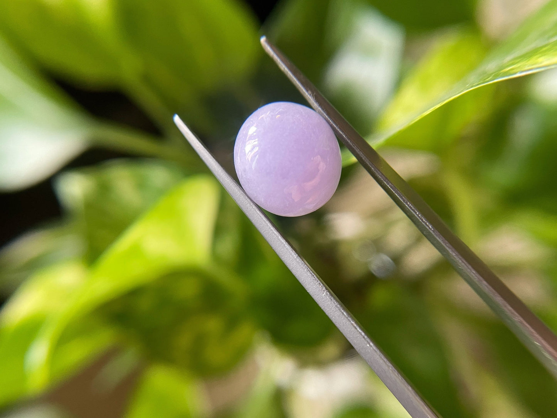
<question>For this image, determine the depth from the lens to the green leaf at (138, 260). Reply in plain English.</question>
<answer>It's roughly 12.9 cm from the lens.</answer>
